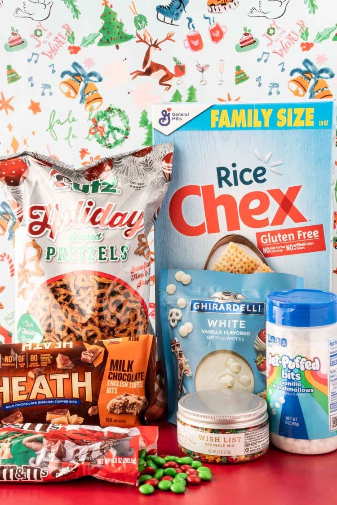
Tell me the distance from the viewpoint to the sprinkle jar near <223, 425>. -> It's roughly 29 in from the lens.
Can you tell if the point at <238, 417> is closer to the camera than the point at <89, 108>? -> yes
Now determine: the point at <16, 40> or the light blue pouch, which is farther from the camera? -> The point at <16, 40> is the more distant one.
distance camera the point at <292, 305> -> Around 30 in.
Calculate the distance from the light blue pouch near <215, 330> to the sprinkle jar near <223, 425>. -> approx 5 in
